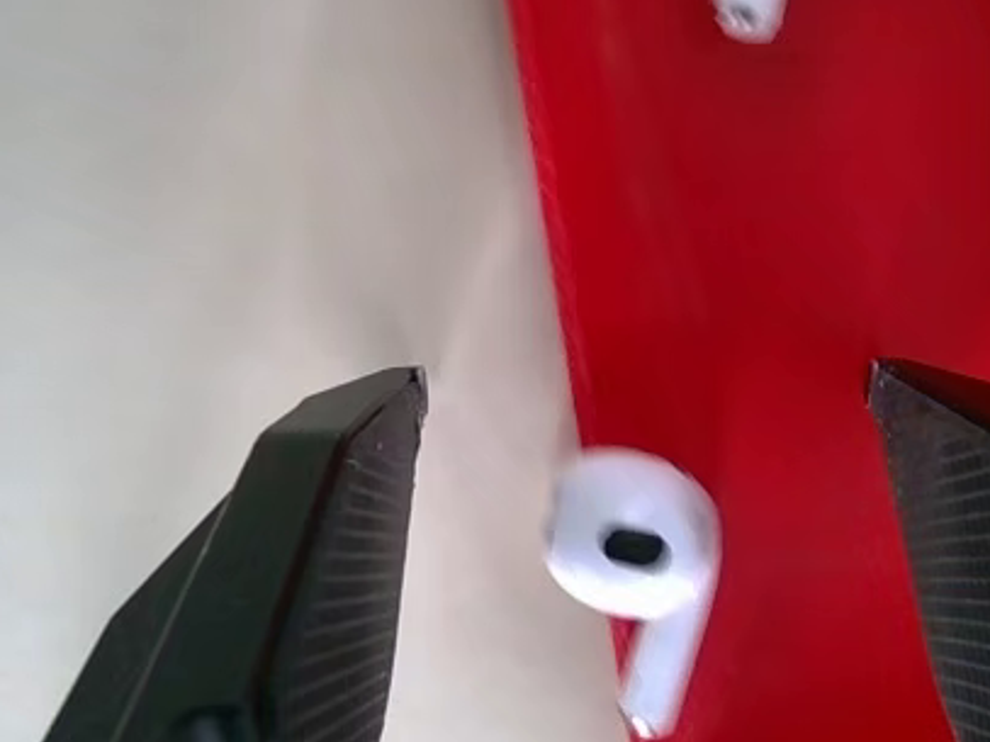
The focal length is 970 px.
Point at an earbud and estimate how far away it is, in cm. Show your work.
Position in the image: (633, 524)
Edge pixels: (557, 581), (709, 606)
Size in pixels = √((709 − 557)² + (606 − 581)²) = 154 px
Physical size ≈ 1.5 cm
Distance from the camera = focal length × physical size / size in pixels = 970 × 1.5 / 154 = 9.4 cm
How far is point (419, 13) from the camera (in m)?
0.11
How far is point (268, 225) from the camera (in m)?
0.11
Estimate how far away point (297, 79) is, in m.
0.11
